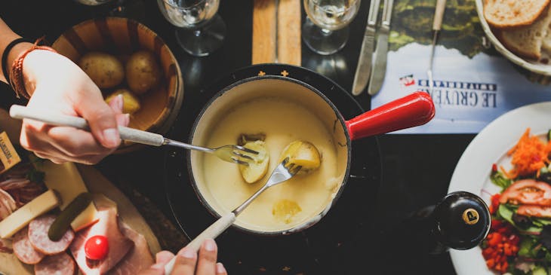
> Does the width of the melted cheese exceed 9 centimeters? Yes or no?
Yes
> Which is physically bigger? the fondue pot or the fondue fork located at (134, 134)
The fondue pot
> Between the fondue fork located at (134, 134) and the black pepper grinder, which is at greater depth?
The black pepper grinder
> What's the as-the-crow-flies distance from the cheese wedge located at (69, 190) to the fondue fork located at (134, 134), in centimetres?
27.3 centimeters
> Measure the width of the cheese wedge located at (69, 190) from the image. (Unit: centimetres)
4.0 centimeters
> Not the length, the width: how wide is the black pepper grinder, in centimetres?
6.7 centimeters
